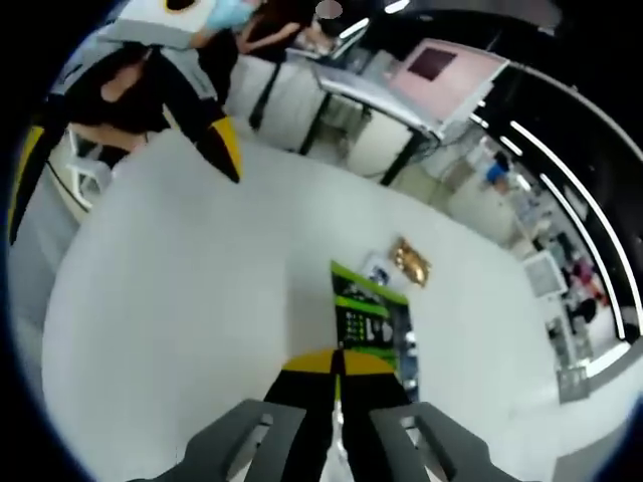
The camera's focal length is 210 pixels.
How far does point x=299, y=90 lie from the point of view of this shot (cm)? Roughly 118.3 centimetres from the viewpoint.
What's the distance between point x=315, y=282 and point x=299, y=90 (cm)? Roughly 155.1 centimetres in a straight line.
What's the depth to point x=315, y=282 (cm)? Its depth is about 18.8 centimetres.
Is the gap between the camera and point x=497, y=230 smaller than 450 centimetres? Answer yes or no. Yes
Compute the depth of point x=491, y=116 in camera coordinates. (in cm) Looks like 263.3 centimetres.
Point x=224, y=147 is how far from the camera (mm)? Its depth is about 120 millimetres.
